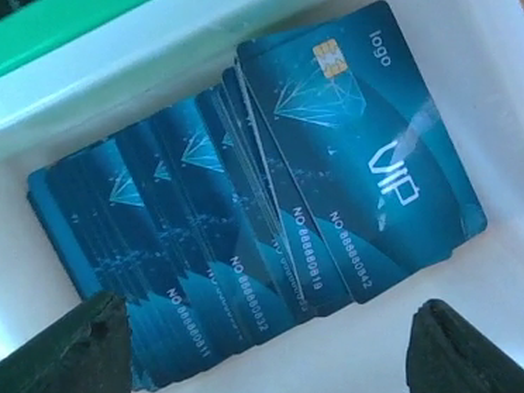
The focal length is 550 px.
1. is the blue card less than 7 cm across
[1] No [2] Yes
[2] Yes
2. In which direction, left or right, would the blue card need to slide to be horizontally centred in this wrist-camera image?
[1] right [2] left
[2] left
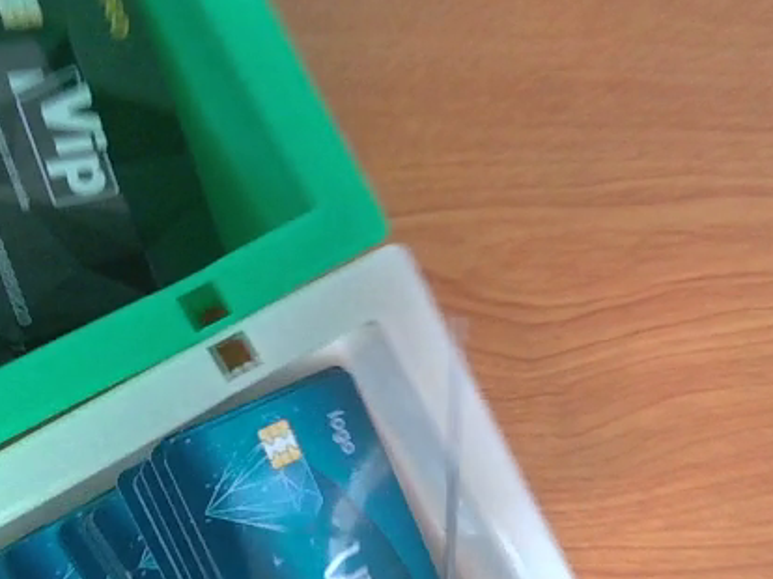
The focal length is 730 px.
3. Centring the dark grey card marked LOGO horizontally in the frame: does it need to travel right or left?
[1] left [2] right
[2] right
